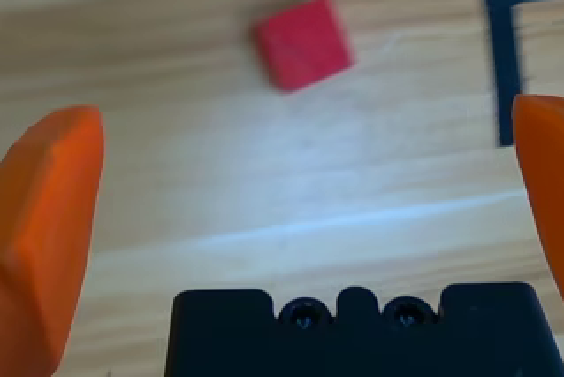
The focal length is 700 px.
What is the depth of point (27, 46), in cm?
37.7
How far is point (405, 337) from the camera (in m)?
0.07
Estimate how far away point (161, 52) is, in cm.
38.6
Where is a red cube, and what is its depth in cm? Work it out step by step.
Location: (301, 43)
Edge pixels: (263, 61), (340, 30)
Size in the image = √((340 - 263)² + (61 - 30)²) = 83 px
Actual size ≈ 4.2 cm
Distance = focal length · actual size / size in the image = 700 · 4.2 / 83 = 35.4 cm
